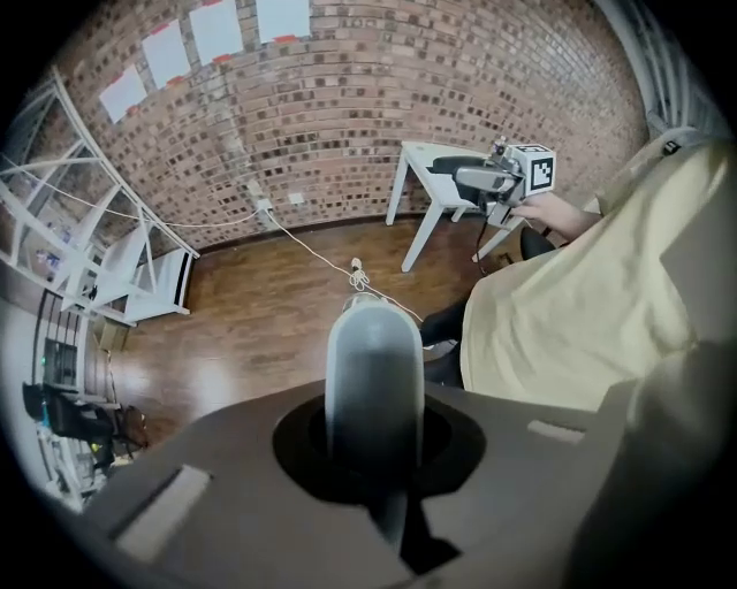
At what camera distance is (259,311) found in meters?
1.149

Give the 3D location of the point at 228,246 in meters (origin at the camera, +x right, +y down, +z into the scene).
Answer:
(-1.321, -0.381, 1.304)

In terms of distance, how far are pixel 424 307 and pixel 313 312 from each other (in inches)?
32.25

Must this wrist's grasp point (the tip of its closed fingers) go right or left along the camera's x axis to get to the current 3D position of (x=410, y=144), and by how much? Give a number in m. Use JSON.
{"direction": "right", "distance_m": 0.226}

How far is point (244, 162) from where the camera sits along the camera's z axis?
76.1 cm

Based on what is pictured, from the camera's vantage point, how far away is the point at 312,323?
3.808 ft

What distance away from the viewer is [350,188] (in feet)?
3.821

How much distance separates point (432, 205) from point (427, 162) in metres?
0.278

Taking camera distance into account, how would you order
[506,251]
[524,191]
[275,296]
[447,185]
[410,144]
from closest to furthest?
[524,191], [447,185], [410,144], [275,296], [506,251]

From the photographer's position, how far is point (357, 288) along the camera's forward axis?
1293mm

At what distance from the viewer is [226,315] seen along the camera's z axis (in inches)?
43.30

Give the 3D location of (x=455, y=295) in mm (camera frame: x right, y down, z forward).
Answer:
(682, 57, 1361)

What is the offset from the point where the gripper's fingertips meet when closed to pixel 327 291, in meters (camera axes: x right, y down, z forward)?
(-0.344, -0.029, 1.153)

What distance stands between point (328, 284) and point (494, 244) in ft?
4.560

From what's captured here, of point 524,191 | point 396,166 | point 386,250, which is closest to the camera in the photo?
point 524,191

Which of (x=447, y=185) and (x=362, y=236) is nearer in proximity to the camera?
(x=447, y=185)

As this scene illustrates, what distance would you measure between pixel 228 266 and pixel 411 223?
171.6 cm

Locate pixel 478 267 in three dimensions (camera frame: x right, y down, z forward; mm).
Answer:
(995, -197, 1493)

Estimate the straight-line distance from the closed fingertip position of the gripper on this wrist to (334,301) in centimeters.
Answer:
116.6

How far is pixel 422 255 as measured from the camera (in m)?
1.469

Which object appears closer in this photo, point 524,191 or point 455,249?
point 524,191

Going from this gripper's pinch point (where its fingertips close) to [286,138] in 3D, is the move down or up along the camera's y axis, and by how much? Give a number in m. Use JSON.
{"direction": "up", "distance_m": 0.885}

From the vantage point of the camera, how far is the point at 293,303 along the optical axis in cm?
120.1

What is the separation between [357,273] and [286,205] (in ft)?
2.467

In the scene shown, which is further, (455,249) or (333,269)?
(455,249)

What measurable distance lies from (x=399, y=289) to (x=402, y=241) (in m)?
0.468

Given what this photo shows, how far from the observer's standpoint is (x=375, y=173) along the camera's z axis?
1091mm
